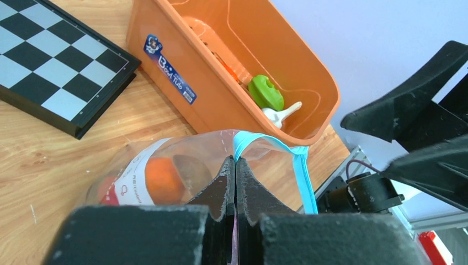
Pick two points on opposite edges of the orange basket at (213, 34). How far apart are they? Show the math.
Real size ≈ 38.8 cm
Edge pixels: (131, 52), (333, 80)
Size in pixels = √((333 − 131)² + (80 − 52)²) = 204 px
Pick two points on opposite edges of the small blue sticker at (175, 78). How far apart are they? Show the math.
Real size ≈ 11.9 cm
Edge pixels: (147, 39), (192, 102)
Size in pixels = √((192 − 147)² + (102 − 39)²) = 77 px
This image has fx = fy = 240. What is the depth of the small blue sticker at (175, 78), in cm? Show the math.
Distance = focal length × real size / size in pixels = 240 × 11.9 / 77 = 37.1 cm
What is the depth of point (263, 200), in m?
0.085
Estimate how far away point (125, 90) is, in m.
0.403
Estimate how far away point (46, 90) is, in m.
0.299
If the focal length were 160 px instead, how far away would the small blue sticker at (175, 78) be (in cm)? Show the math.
Distance = focal length × real size / size in pixels = 160 × 11.9 / 77 = 24.7 cm
